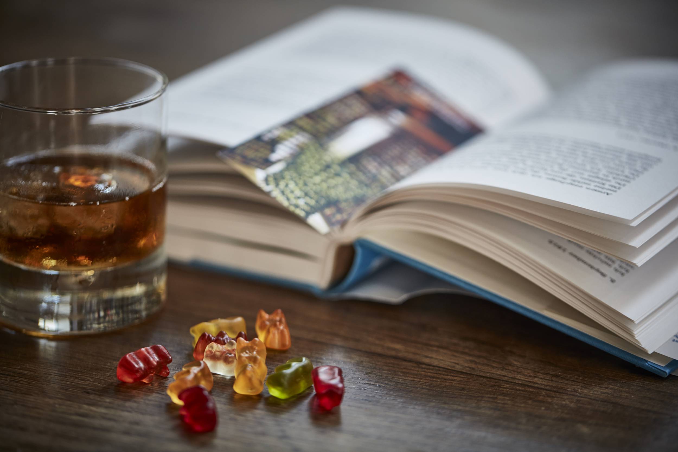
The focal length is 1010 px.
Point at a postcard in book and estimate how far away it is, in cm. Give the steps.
Location: (352, 148)
Edges: (255, 182), (458, 111)
Size in pixels = √((458 − 255)² + (182 − 111)²) = 215 px
Physical size ≈ 10.6 cm
Depth = focal length × physical size / size in pixels = 1010 × 10.6 / 215 = 49.8 cm
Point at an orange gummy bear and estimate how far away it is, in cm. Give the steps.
Location: (249, 366)
Edges: (249, 394), (251, 340)
Size in pixels = √((251 − 249)² + (394 − 340)²) = 54 px
Physical size ≈ 2.1 cm
Depth = focal length × physical size / size in pixels = 1010 × 2.1 / 54 = 39.3 cm
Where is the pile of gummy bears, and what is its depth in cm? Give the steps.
Location: (232, 362)
Edges: (117, 372), (338, 368)
Size in pixels = √((338 − 117)² + (372 − 368)²) = 221 px
Physical size ≈ 8.4 cm
Depth = focal length × physical size / size in pixels = 1010 × 8.4 / 221 = 38.4 cm
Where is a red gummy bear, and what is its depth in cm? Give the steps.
Location: (144, 364)
Edges: (117, 373), (171, 356)
Size in pixels = √((171 − 117)² + (373 − 356)²) = 57 px
Physical size ≈ 2.2 cm
Depth = focal length × physical size / size in pixels = 1010 × 2.2 / 57 = 39.0 cm
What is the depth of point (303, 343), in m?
0.426
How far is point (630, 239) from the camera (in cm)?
39.1
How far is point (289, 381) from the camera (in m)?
0.378
